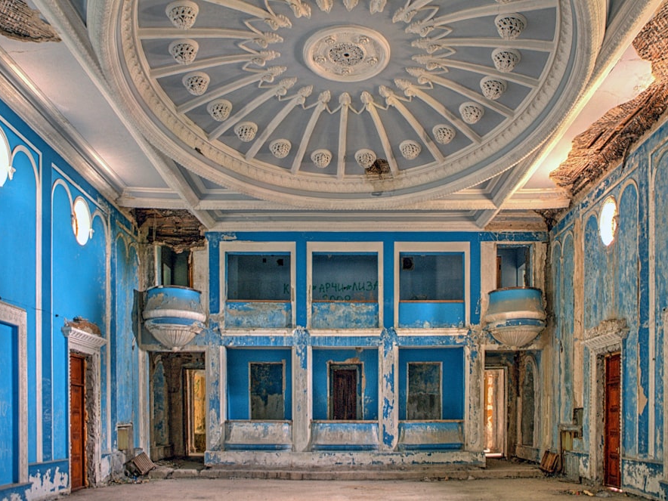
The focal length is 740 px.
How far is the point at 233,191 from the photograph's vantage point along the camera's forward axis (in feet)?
48.8

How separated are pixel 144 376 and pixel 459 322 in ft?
23.5

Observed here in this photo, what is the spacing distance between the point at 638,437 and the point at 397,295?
6876mm

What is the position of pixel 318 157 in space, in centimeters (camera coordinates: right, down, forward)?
(-28, -167, 1337)

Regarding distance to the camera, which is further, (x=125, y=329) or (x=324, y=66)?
(x=125, y=329)

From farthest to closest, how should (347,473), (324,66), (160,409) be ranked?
1. (160,409)
2. (347,473)
3. (324,66)

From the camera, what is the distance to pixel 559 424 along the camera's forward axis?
49.1ft

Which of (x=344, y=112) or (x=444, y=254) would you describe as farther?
(x=444, y=254)

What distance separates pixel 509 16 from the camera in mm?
8937

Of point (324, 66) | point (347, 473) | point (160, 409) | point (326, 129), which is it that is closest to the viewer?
point (324, 66)

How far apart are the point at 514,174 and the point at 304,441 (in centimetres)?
742

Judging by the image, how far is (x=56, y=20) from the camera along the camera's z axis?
7795 millimetres

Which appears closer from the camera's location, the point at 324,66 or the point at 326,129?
the point at 324,66

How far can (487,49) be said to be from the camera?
9.87 metres

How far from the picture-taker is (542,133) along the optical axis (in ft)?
36.3

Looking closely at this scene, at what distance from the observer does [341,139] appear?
12.8 m

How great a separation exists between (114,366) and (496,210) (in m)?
8.17

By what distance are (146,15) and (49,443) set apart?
20.6 ft

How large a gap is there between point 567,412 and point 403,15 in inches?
357

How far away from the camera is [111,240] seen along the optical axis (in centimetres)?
1474

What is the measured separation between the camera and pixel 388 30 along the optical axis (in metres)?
9.55

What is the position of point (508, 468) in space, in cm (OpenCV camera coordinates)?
(380, 473, 1608)

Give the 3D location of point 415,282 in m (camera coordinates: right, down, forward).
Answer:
(1.97, 0.77, 18.02)
